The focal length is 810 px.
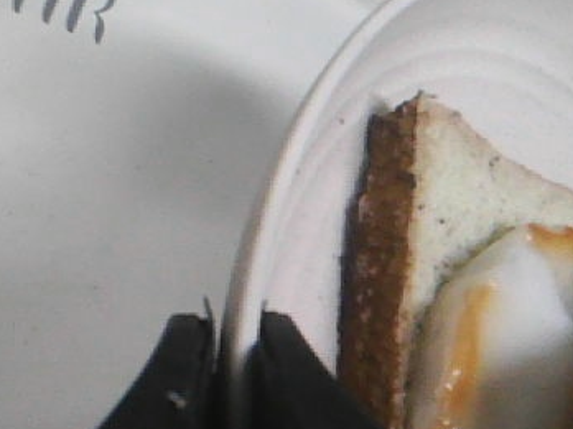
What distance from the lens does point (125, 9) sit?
31.0 cm

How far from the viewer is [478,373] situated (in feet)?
0.518

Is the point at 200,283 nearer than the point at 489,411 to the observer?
No

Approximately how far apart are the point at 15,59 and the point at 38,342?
0.096 meters

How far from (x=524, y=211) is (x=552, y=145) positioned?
1.48 inches

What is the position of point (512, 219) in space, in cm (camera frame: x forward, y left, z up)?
(18.2, -4.9, -0.1)

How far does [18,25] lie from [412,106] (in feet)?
0.538

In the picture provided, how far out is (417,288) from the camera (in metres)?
0.160

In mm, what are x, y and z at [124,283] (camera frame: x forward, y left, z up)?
(275, 56, -24)

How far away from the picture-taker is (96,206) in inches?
10.83

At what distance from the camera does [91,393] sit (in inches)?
10.01

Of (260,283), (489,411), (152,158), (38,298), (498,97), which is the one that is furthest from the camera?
(152,158)

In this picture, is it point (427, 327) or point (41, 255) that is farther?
point (41, 255)

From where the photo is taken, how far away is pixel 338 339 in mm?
166

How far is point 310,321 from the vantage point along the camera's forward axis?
6.29 inches

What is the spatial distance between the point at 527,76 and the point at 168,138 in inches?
5.81

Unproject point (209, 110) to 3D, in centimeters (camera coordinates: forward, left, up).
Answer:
(33.0, 3.2, 4.3)

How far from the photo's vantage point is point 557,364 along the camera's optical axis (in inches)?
6.80

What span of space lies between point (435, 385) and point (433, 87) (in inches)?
2.79

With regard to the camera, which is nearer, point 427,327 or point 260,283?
point 260,283

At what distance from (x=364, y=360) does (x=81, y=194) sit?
0.476 ft

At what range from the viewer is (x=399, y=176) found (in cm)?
16.5

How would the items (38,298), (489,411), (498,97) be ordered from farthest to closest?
(38,298) > (498,97) > (489,411)
